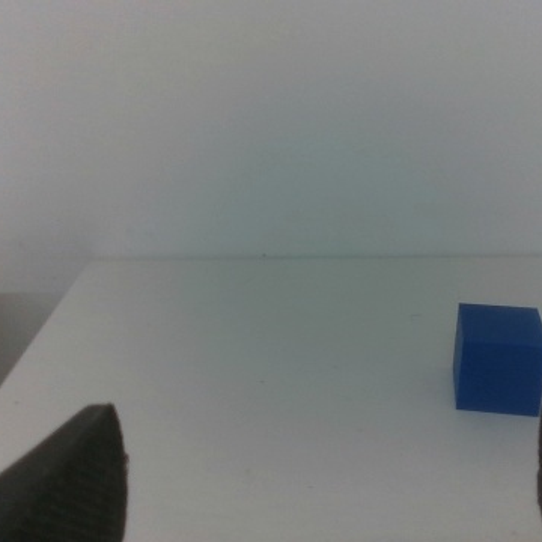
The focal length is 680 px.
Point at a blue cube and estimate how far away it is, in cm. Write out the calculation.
Position in the image: (502, 351)
Opposite edges: (496, 411), (505, 306)
Apparent size = √((505 - 496)² + (411 - 306)²) = 105 px
True size ≈ 6.7 cm
Distance = focal length · true size / apparent size = 680 · 6.7 / 105 = 43.4 cm
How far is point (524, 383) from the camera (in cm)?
41.6
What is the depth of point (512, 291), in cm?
58.5
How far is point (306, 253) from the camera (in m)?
0.646
